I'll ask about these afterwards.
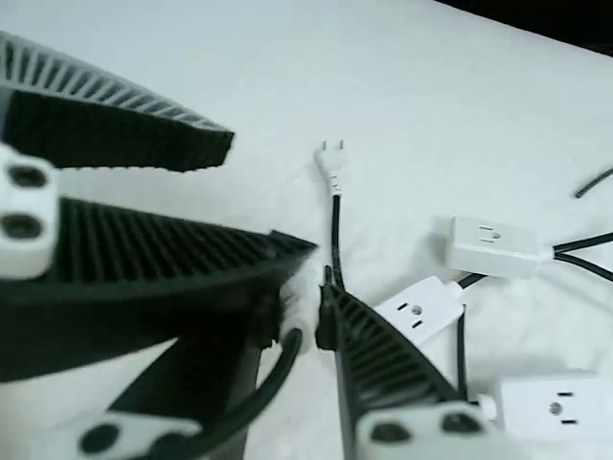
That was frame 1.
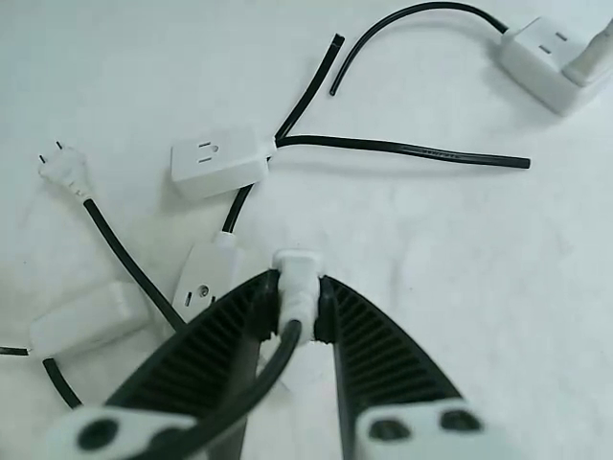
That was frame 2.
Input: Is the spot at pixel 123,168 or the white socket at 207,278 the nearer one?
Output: The white socket at 207,278.
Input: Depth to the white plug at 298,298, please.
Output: 12.2 cm.
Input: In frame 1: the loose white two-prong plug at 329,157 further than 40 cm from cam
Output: Nope.
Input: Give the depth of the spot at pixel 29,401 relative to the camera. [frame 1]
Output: 24.5 cm.
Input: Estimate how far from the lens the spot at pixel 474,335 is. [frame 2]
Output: 19.9 cm.
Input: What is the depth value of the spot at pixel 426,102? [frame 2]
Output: 24.4 cm.
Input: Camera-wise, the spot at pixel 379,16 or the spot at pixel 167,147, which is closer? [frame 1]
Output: The spot at pixel 167,147.
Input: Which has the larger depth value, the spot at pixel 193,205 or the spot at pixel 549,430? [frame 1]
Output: The spot at pixel 193,205.
